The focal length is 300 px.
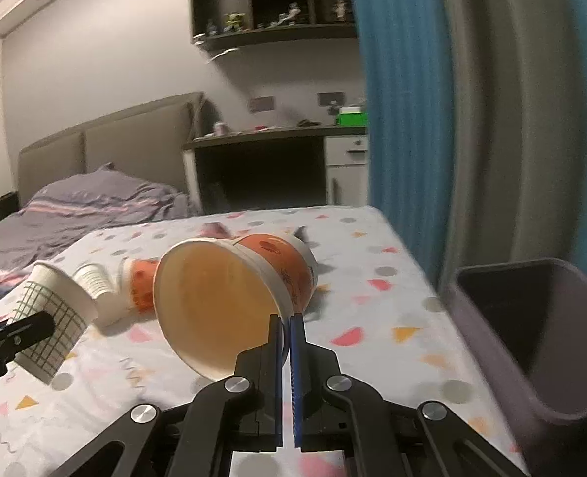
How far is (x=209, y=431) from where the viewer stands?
59 mm

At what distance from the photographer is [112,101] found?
186.1cm

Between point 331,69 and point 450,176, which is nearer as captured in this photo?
point 450,176

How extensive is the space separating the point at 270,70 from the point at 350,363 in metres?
2.00

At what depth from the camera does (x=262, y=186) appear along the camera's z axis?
1.82 m

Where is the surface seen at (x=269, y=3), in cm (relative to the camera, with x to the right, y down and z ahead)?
(-13.5, -146.8, 148.4)

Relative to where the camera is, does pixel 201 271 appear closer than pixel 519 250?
Yes

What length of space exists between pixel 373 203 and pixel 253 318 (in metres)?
1.34

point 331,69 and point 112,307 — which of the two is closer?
point 112,307

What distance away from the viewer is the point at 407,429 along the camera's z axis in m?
0.06

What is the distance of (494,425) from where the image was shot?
17.3cm

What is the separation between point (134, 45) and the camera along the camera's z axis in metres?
1.70

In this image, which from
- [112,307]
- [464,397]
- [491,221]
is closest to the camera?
[464,397]

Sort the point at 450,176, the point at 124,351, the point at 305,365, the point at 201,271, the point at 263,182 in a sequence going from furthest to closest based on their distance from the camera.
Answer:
the point at 263,182, the point at 450,176, the point at 124,351, the point at 201,271, the point at 305,365

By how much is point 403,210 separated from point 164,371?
889 millimetres

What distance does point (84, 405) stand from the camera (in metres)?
0.22

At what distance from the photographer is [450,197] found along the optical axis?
0.59 metres

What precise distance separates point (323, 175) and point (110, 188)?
4.162 ft

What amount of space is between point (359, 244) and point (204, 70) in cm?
188.3

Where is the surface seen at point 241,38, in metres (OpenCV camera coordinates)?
(-0.309, -1.237, 1.571)

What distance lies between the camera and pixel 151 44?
67.34 inches

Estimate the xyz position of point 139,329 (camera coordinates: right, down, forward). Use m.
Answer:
(-0.194, 0.113, 0.336)

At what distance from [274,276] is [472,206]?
19.44 inches
